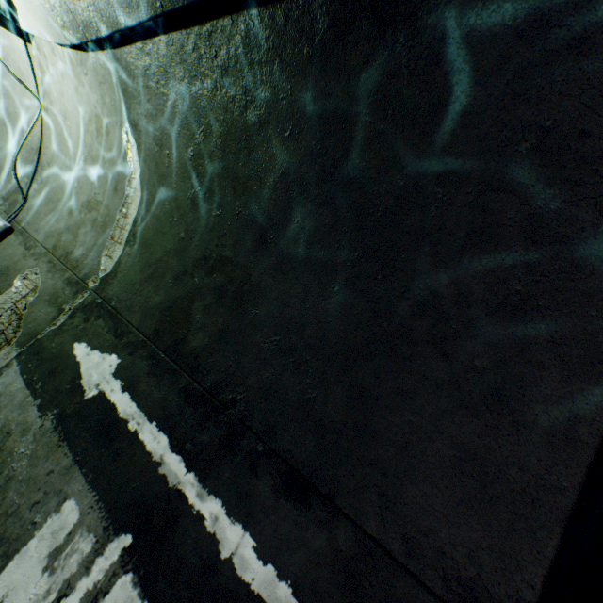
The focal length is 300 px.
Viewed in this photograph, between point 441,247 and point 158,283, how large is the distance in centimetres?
244

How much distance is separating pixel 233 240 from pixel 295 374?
1.15 meters

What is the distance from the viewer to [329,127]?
1670 mm

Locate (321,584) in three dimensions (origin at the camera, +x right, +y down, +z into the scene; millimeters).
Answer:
(91, 1277, 1359)

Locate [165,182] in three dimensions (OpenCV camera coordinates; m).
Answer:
(-1.31, -1.15, 2.90)

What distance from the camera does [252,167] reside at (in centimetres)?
214

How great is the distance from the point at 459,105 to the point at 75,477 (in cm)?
308

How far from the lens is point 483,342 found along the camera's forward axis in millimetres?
1344

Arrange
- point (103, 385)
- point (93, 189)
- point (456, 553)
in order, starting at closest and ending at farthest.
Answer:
point (456, 553) → point (103, 385) → point (93, 189)

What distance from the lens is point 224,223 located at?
2.40 m

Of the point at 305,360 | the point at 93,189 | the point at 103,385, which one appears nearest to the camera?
the point at 305,360

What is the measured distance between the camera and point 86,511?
1.89 m

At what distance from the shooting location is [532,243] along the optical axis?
1.21 meters

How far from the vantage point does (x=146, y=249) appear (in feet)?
10.1

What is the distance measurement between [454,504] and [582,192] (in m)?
1.34

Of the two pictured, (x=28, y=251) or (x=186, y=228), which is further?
(x=28, y=251)

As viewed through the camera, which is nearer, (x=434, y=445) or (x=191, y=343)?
(x=434, y=445)

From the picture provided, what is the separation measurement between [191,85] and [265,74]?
81cm

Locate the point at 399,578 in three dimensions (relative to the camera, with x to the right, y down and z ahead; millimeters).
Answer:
(414, 1178, 1280)

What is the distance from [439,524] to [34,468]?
269 centimetres

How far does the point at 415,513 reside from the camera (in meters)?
1.35

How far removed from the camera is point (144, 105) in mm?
2809

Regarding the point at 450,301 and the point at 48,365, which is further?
the point at 48,365
